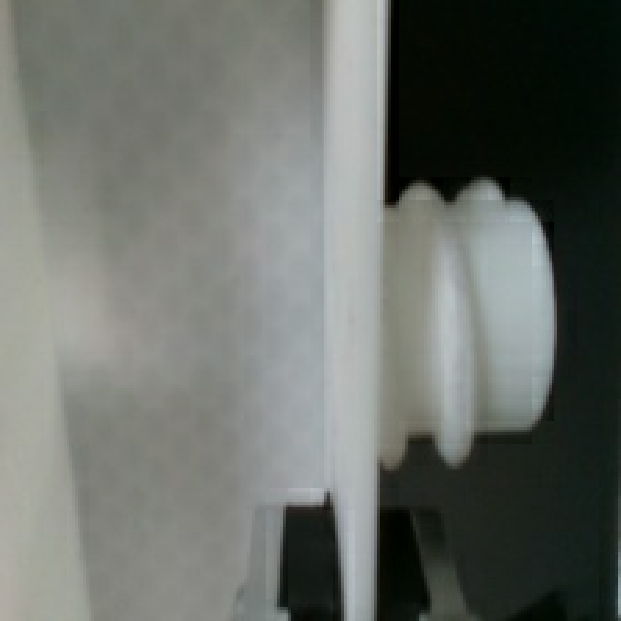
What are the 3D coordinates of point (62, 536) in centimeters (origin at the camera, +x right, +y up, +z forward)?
(-4.8, -2.5, 8.4)

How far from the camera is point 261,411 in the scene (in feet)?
0.331

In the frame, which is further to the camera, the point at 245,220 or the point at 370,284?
the point at 245,220

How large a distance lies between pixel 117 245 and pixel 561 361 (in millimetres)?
102

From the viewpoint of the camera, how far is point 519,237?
6.3cm

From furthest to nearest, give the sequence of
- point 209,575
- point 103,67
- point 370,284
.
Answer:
point 209,575
point 103,67
point 370,284

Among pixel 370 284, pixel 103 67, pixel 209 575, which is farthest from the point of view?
pixel 209 575

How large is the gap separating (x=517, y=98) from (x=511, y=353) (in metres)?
0.045

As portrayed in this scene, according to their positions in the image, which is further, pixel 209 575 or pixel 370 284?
pixel 209 575

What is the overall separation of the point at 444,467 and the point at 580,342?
0.036 meters

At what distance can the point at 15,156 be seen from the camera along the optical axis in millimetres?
73

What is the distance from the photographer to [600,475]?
112 millimetres

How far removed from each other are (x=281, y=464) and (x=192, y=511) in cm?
2.2

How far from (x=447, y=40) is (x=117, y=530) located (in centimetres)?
9.7

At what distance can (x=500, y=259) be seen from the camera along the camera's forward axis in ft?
0.204

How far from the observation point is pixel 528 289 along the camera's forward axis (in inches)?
2.42

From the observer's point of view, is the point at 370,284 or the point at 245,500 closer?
the point at 370,284

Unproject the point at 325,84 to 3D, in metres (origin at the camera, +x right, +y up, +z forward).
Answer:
(0.002, 0.024, 0.084)

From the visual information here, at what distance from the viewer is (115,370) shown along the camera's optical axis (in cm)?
9.7

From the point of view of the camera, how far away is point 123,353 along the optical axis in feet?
0.317

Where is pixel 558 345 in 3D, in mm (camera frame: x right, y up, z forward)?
(58, -5, 104)

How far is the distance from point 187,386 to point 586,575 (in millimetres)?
108

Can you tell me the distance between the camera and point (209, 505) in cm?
10.5
